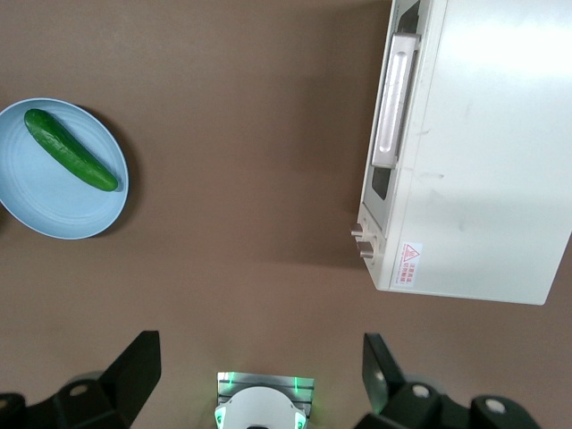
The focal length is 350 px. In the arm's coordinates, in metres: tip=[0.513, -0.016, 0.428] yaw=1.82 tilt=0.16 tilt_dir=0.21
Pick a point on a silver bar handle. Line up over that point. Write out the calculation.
Silver bar handle: at (404, 42)
Where the gripper would land: (286, 173)
Offset right in the picture ≈ 0.122 m
Offset up in the picture ≈ 0.160 m
Picture right, in the arm's axes = (cos(yaw), sin(yaw)) = (cos(1.82), sin(1.82)) = (-0.247, 0.969)
Picture up, in the arm's axes = (-sin(yaw), cos(yaw)) = (-0.969, -0.247)
Move = offset right × picture right + offset up × picture up = 0.122 × (-0.247, 0.969) + 0.160 × (-0.969, -0.247) = (-0.185, 0.079) m
Target = tip + move = (0.513, -0.016) + (-0.185, 0.079) = (0.328, 0.063) m
Length of the move = √((-0.185)² + 0.079²) = 0.201 m
Lined up to begin with (within 0.02 m)? 0.201 ≥ 0.02, so no
